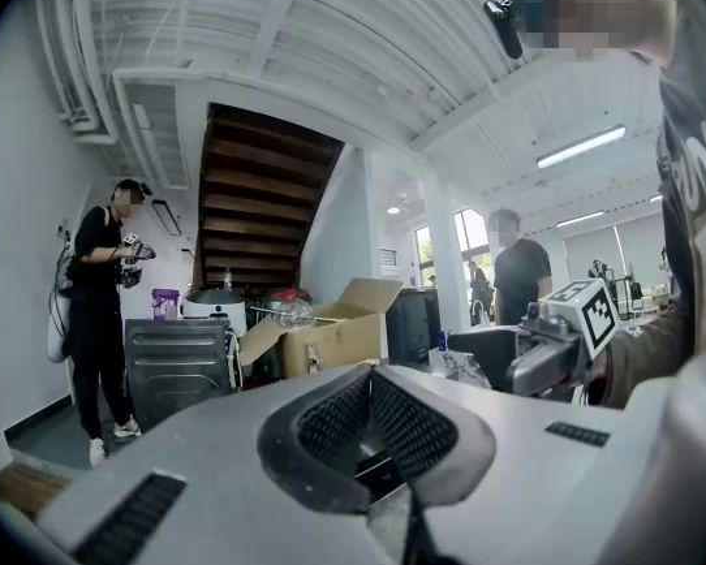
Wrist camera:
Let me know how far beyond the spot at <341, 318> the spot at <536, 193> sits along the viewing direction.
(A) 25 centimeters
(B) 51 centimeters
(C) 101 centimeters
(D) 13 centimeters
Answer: C
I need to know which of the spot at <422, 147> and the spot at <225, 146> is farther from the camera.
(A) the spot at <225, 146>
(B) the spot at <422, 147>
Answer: B
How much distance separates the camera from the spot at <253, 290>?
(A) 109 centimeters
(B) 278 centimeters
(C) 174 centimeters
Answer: B
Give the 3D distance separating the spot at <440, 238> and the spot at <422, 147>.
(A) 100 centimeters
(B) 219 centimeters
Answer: A
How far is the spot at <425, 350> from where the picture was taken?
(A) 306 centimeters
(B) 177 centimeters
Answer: B
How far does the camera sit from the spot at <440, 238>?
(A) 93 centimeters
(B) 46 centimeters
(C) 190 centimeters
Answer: C
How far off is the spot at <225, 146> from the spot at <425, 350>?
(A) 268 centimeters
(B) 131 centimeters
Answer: A
